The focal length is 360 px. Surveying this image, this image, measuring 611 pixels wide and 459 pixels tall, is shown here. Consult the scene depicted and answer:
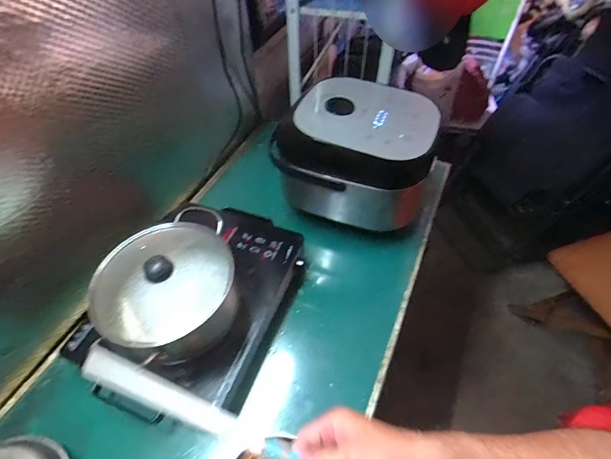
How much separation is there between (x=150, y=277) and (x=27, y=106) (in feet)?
1.043

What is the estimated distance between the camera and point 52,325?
2.373ft

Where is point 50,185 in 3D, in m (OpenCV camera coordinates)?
(-0.453, -0.078, 0.640)

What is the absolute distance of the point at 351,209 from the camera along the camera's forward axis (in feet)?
2.519

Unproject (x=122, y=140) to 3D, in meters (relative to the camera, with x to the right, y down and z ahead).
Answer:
(-0.390, -0.188, 0.766)

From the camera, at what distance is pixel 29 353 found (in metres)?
0.684

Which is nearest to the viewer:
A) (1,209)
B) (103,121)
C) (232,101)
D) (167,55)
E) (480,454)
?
(480,454)

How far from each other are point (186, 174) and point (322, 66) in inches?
20.99

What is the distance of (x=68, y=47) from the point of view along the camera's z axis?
0.564m

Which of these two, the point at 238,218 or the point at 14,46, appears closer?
the point at 14,46

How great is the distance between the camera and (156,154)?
0.890 m

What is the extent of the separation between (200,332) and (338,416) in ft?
1.021

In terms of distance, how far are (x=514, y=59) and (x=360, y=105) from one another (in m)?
1.970

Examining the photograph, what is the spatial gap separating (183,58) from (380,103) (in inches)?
17.72

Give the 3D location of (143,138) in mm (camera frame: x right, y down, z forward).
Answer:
(-374, -210, 831)

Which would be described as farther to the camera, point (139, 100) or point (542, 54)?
point (542, 54)

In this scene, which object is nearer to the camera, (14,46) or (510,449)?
(510,449)

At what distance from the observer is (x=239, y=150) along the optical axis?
1.071m

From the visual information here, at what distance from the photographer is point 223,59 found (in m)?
0.852

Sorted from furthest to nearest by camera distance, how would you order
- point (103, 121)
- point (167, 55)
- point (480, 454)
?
1. point (167, 55)
2. point (103, 121)
3. point (480, 454)

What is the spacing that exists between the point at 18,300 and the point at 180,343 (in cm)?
36.6

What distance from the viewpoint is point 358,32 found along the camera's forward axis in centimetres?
98.9

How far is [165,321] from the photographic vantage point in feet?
1.922
